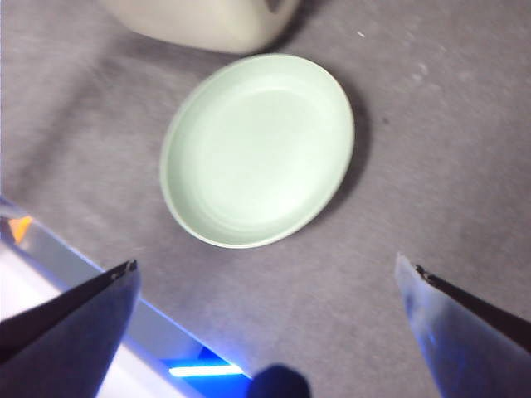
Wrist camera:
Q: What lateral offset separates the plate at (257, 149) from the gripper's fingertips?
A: left 0.014 m
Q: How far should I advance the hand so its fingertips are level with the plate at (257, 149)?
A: 0.256 m
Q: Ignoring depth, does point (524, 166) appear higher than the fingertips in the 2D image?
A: yes
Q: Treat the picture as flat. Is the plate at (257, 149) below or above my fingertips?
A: above
